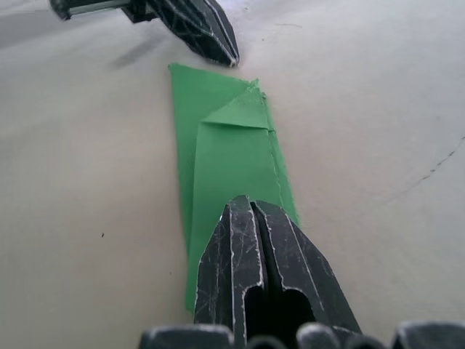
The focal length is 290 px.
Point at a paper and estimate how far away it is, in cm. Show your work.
Location: (229, 156)
Edges: (180, 187), (287, 180)
Size in the image = sqrt((287 - 180)**2 + (187 - 180)**2) = 107 px
Actual size ~ 4.6 cm
Distance from the camera = focal length * actual size / size in the image = 290 * 4.6 / 107 = 12.5 cm
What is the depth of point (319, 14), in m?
0.18
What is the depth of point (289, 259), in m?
0.06
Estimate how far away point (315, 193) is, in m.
0.12
